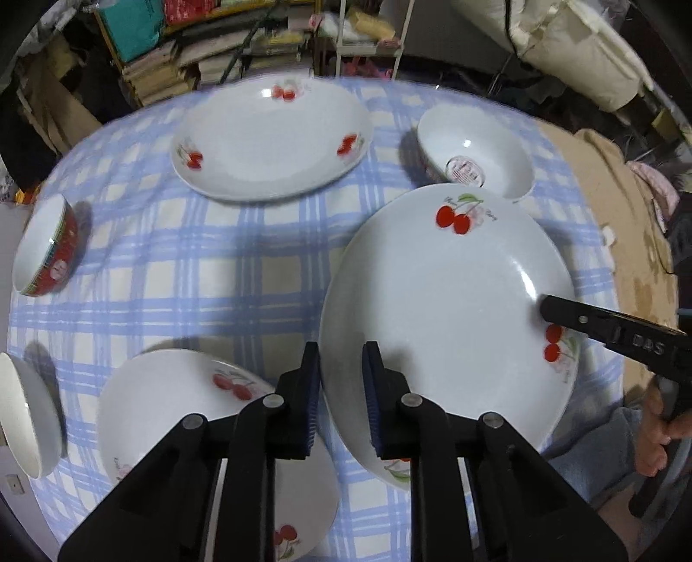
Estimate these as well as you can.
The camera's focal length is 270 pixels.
Q: For this image, determine the depth of the surface at 268,135. Roughly is fine.
A: 23 centimeters
Q: Tell me the distance between the surface at 358,494 and the surface at 245,94. Roughly is fine.
A: 38 centimeters
Q: Report the depth value at the surface at 398,100. Roughly is fine.
A: 26 centimeters
Q: what is distance of the surface at 358,494 to the camera
Roughly is fine.
A: 15 centimeters
